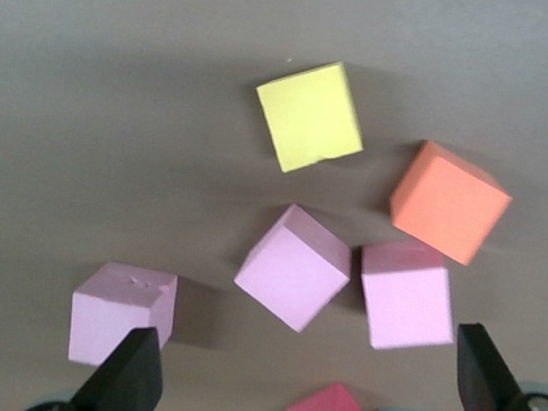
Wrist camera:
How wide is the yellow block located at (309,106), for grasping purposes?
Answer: About 0.060 m, judging by the image.
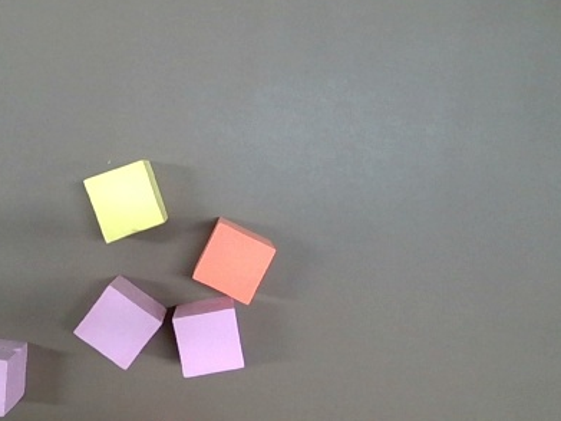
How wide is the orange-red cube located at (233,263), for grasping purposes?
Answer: About 0.062 m, judging by the image.
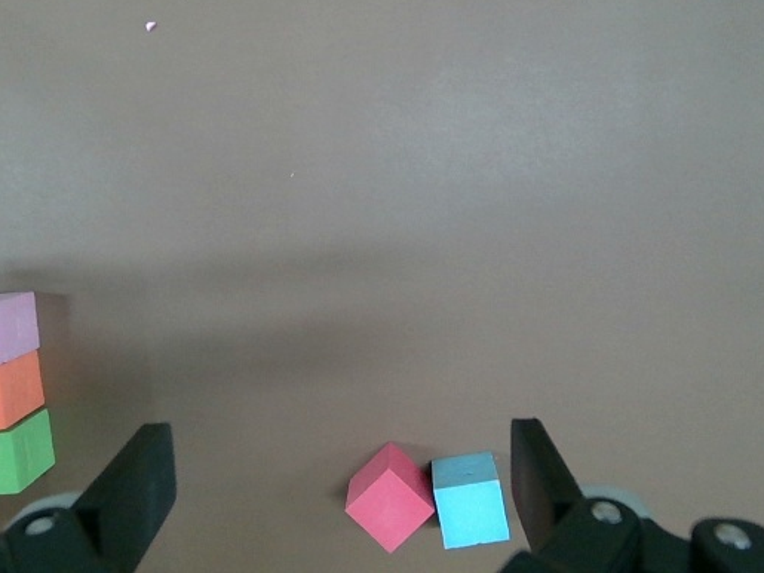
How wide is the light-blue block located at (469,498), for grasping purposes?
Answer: About 0.061 m, judging by the image.
